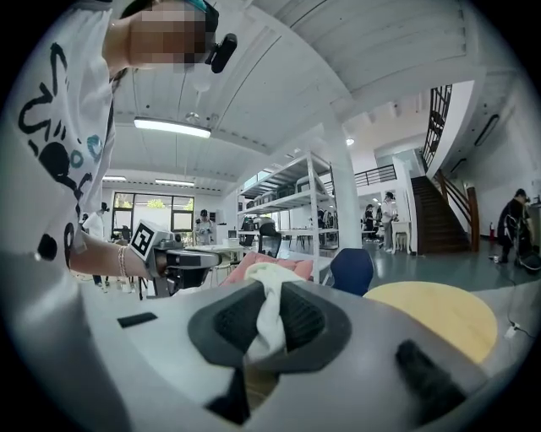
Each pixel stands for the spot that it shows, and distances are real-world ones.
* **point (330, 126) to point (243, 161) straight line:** 2.38 meters.
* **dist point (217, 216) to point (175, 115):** 4.28 meters.
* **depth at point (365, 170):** 5.95 meters.
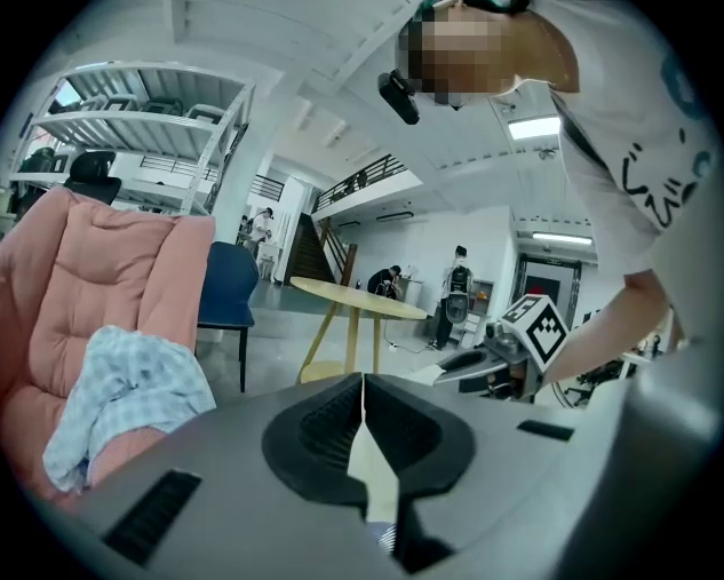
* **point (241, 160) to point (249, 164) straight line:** 0.07 meters.
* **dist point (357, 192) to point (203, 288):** 4.27 meters.
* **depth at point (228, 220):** 1.07 meters.
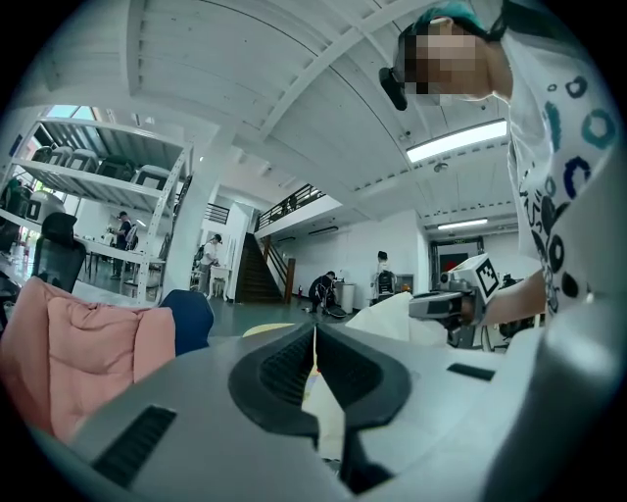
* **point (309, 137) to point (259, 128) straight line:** 0.70 meters.
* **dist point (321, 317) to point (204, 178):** 3.04 meters.
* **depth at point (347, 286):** 3.52 meters.
